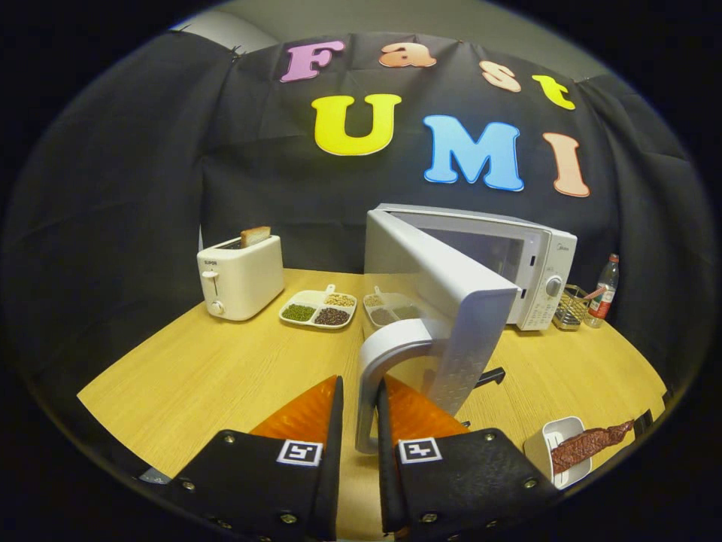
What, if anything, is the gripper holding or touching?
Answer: The gripper appears to be grasping the handle of the open microwave door.
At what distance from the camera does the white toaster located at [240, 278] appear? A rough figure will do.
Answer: 17 inches.
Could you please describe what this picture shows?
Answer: The picture shows a two-fingered gripper in front of a wooden table holding an open white microwave, a white toaster with bread, a divided tray of beans or grains, and other items, with colourful letters on a black backdrop behind them.
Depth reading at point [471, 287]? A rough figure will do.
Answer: 4 inches.
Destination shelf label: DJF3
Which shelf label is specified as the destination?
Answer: The specified destination shelf label is DJF3.
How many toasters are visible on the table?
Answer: There is one toaster on the table.
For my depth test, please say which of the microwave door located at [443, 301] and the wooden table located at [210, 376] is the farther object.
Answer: The wooden table.
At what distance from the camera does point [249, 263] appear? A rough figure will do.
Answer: 18 inches.
